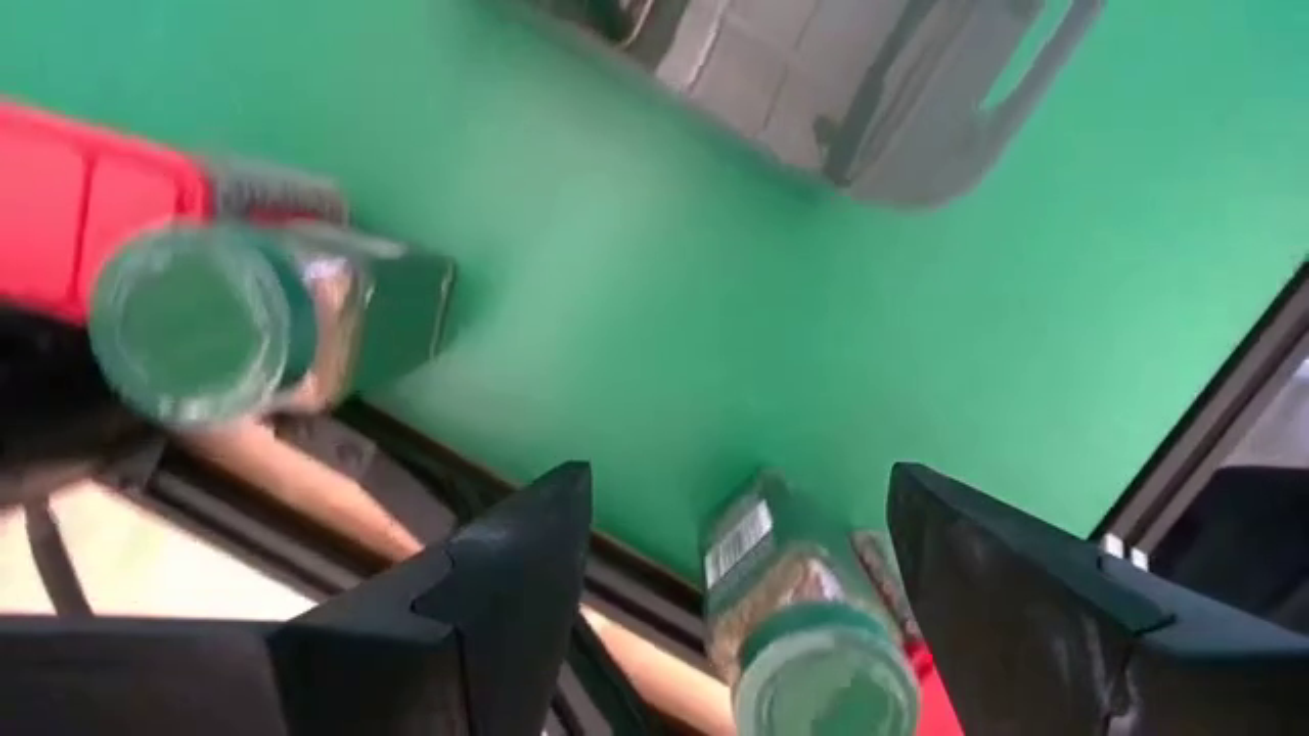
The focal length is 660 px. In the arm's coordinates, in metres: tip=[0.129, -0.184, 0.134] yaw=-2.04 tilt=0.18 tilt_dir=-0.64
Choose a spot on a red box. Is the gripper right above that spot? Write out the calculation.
Red box: at (82, 195)
Going straight down, the gripper lands at: (677, 361)
Gap right in the picture ≈ -0.152 m
Gap up in the picture ≈ 0.054 m
Picture right, in the arm's axes = (cos(yaw), sin(yaw)) = (cos(-2.04), sin(-2.04)) = (-0.452, -0.892)
Picture up, in the arm's axes = (-sin(yaw), cos(yaw)) = (0.892, -0.452)
Move = gap right * picture right + gap up * picture up = -0.152 * (-0.452, -0.892) + 0.054 * (0.892, -0.452) = (0.117, 0.111) m
Goal = tip + move = (0.129, -0.184) + (0.117, 0.111) = (0.246, -0.073) m
Length of the move = sqrt(0.117^2 + 0.111^2) = 0.161 m
Lined up (within 0.02 m)? 0.161 >= 0.02, so no
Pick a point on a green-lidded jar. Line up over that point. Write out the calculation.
Green-lidded jar: at (802, 638)
Going straight down, the gripper lands at: (677, 361)
Gap right in the picture ≈ 0.023 m
Gap up in the picture ≈ -0.045 m
Picture right, in the arm's axes = (cos(yaw), sin(yaw)) = (cos(-2.04), sin(-2.04)) = (-0.452, -0.892)
Picture up, in the arm's axes = (-sin(yaw), cos(yaw)) = (0.892, -0.452)
Move = gap right * picture right + gap up * picture up = 0.023 * (-0.452, -0.892) + (-0.045) * (0.892, -0.452) = (-0.051, 0.000) m
Goal = tip + move = (0.129, -0.184) + (-0.051, 0.000) = (0.078, -0.184) m
Length of the move = sqrt((-0.051)^2 + 0.000^2) = 0.051 m
Lined up before moving (within 0.02 m)? 0.051 >= 0.02, so no
